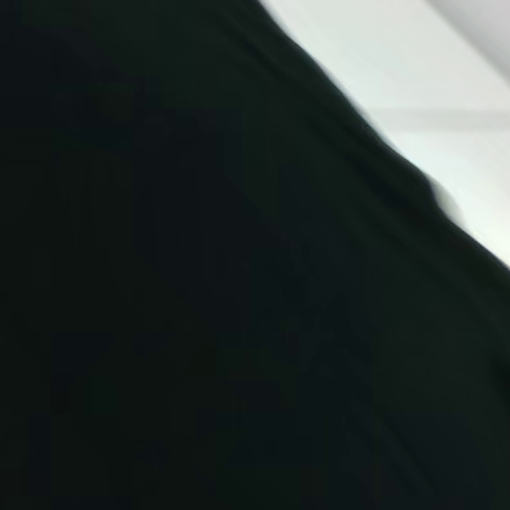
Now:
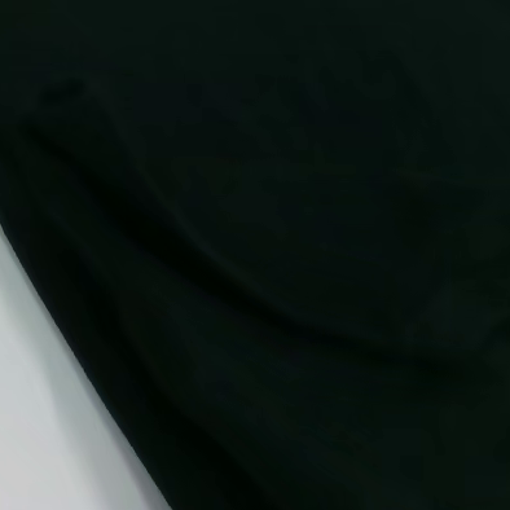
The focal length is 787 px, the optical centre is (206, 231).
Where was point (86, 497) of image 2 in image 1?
out of view
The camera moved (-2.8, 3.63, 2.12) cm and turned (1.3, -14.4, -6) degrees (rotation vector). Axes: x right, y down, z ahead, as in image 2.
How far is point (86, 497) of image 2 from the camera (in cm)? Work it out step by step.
Same point in image 1: out of view, so can't triangulate
Depth ≈ 20.9 cm
